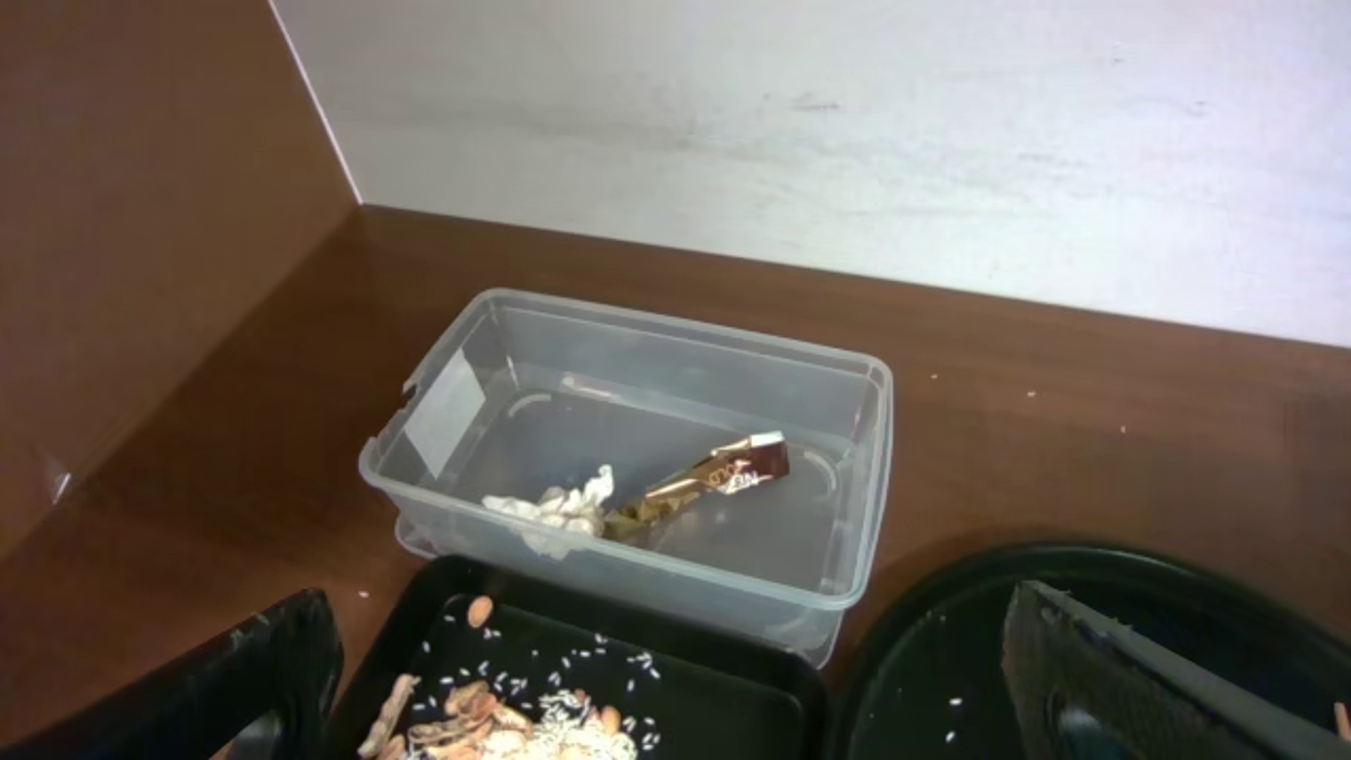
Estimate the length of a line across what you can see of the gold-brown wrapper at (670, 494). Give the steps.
Actual size: about 14.1 cm
Edge pixels: (606, 522), (785, 447)
Apparent size = sqrt((785 - 606)^2 + (522 - 447)^2) = 194 px
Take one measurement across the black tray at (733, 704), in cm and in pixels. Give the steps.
Actual size: about 26.2 cm
Edge pixels: (368, 658), (796, 658)
Apparent size = 796 - 368 = 428 px
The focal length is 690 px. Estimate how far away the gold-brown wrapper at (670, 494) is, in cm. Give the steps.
Distance = focal length * actual size / apparent size = 690 * 14.1 / 194 = 50.1 cm
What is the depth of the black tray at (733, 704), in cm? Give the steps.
Distance = focal length * actual size / apparent size = 690 * 26.2 / 428 = 42.2 cm
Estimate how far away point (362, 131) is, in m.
0.733
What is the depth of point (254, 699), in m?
0.076
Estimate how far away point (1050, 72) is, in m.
0.506
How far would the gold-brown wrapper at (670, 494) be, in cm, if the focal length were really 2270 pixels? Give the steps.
Distance = focal length * actual size / apparent size = 2270 * 14.1 / 194 = 165.0 cm
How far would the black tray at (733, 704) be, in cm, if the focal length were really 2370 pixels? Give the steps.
Distance = focal length * actual size / apparent size = 2370 * 26.2 / 428 = 145.1 cm
